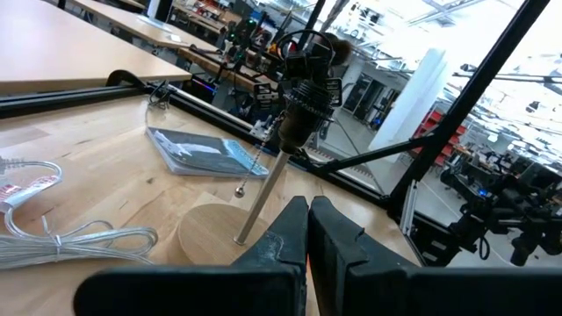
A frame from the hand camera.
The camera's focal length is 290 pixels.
Is pixel (x=77, y=251) nearer to the point the photo was taken from than pixel (x=241, y=130)? Return JSON.
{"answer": true}
farther from camera: pixel (x=40, y=108) than pixel (x=416, y=118)? Return JSON.
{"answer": false}
Distance of pixel (x=372, y=82) from the lens, in cm? A rough figure will do. Return JSON.
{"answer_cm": 459}
In this picture, how far from the camera is pixel (x=206, y=87), in cm? A rough figure will do. Return JSON.
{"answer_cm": 222}
Can you tell if pixel (x=101, y=104) is more than 20 centimetres away from the camera? Return JSON.
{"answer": true}
If you stretched a string from pixel (x=241, y=130) straight to pixel (x=206, y=87), how long would it be, in cm? A rough figure will do. Return JSON.
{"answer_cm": 161}
